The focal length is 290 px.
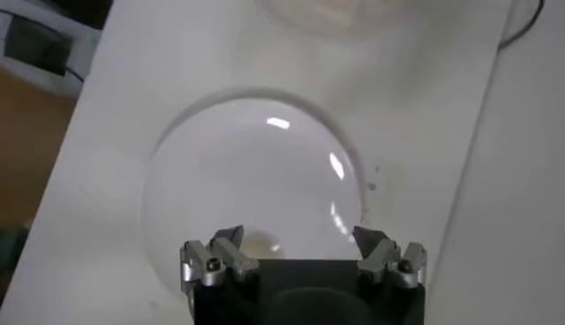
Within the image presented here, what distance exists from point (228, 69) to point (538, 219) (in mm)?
534

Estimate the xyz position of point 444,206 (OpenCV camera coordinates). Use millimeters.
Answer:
(267, 71, 483)

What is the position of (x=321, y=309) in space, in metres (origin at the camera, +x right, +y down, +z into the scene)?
(0.016, 0.064, 0.126)

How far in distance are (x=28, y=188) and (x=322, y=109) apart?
1.154 metres

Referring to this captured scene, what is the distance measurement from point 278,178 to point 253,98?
0.124m

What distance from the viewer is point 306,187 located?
43.8 cm

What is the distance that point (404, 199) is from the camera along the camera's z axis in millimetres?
469

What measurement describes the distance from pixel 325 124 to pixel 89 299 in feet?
1.364

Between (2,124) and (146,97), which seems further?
(2,124)

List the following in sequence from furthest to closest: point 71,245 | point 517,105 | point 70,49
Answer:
point 70,49 → point 517,105 → point 71,245

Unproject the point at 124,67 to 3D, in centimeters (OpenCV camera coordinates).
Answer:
(-22.4, -13.4, 39.9)

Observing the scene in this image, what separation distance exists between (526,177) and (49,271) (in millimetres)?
711

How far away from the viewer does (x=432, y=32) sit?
47.1cm

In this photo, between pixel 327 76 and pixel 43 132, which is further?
pixel 43 132

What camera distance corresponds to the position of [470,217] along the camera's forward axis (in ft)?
1.568

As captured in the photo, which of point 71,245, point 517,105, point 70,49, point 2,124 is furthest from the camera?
point 2,124

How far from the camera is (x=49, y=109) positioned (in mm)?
1033

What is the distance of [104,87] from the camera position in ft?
1.297

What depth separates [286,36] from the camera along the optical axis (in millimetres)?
433

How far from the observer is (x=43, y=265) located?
38.5 centimetres

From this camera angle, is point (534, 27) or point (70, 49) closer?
point (534, 27)

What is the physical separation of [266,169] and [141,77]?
21.7 centimetres

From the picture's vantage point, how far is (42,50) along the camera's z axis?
83.8 centimetres
